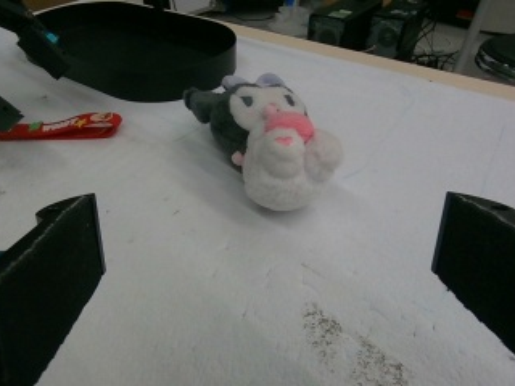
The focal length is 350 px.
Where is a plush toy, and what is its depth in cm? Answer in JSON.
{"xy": [284, 153], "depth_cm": 17.7}
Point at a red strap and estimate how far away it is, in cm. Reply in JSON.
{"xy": [94, 124], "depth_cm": 27.7}
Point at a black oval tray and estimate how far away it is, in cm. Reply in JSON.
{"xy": [145, 52], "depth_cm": 41.5}
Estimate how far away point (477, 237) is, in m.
0.078
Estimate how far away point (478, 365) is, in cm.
14.4
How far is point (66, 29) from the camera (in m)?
0.479
